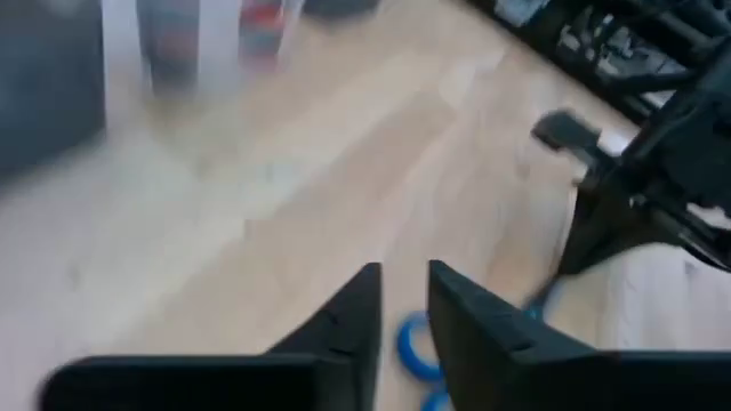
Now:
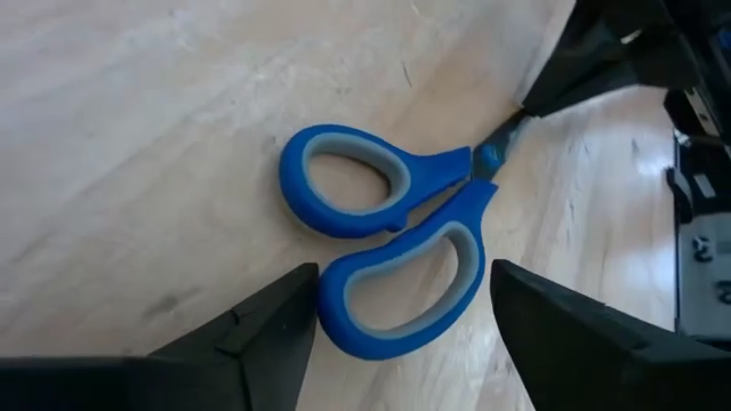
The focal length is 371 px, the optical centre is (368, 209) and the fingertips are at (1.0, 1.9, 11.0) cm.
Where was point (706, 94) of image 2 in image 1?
[702, 244]
